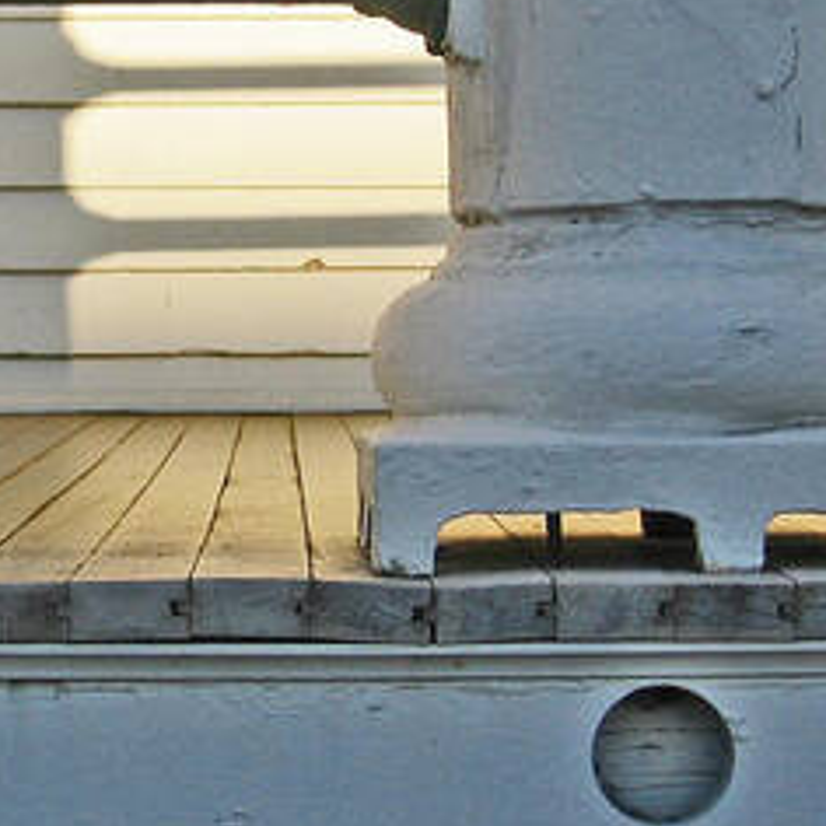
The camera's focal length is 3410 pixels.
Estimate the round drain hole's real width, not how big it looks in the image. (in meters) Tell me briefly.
I'd estimate 0.09 m.
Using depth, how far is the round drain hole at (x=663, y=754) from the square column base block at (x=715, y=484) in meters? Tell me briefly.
Estimated: 0.21 m.
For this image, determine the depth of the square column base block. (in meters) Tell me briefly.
Maybe 2.41 m.
